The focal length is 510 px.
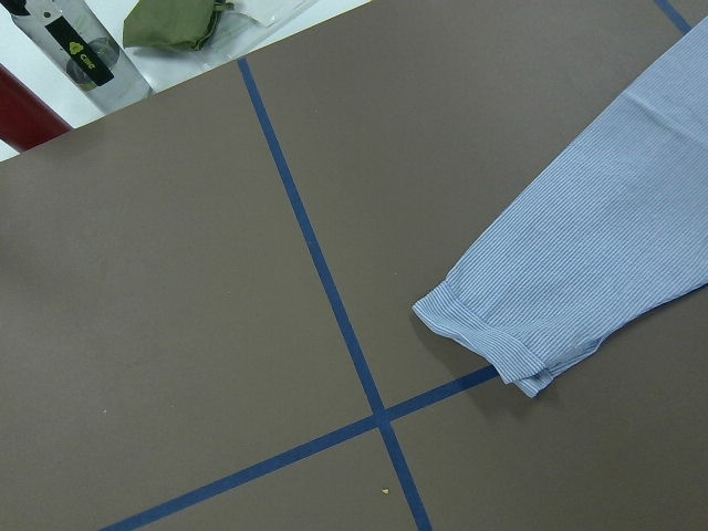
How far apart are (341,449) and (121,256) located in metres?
0.274

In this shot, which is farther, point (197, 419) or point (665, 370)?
point (197, 419)

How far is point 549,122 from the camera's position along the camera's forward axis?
0.469m

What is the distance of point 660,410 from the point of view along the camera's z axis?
0.376 metres

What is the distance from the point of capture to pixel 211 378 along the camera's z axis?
0.433m

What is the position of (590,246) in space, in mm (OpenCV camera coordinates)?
(193, -18, 423)

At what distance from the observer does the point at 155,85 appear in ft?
2.180

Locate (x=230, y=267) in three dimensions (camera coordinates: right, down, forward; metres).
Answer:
(-0.112, -0.001, 0.466)

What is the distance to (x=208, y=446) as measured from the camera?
0.415 metres

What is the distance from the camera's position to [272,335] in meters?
0.438

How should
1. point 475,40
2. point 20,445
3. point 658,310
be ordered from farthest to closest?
point 475,40
point 20,445
point 658,310

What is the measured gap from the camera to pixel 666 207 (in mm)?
426

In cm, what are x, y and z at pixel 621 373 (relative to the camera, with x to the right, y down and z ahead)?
(20.2, 7.9, 38.9)

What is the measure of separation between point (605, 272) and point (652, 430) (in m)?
0.123

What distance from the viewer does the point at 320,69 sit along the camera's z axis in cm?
52.7

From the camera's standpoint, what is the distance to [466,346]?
403 millimetres

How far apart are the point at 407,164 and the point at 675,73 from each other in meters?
0.255

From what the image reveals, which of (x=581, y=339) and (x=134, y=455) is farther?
(x=134, y=455)

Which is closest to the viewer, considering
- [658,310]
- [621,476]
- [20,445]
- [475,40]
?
[621,476]

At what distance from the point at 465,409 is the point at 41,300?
39.7cm

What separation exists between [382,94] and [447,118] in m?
0.070

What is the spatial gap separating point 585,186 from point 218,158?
34.0 cm

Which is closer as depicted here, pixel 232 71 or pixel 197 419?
pixel 197 419
